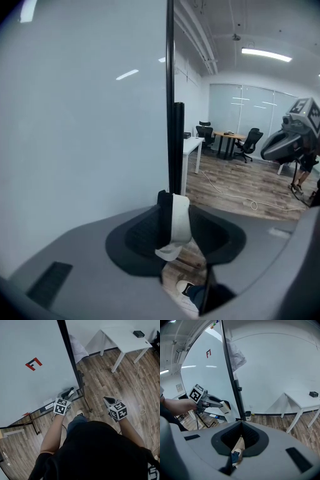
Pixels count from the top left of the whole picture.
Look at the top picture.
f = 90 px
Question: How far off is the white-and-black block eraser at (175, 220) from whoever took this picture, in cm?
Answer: 9.2 centimetres

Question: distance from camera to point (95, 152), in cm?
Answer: 7.2 centimetres

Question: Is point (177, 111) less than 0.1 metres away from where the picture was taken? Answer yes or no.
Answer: no

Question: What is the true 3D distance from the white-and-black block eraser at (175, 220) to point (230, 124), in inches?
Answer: 144.0 inches

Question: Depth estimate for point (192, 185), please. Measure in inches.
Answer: 64.4 inches

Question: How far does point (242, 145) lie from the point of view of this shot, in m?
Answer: 2.257 metres

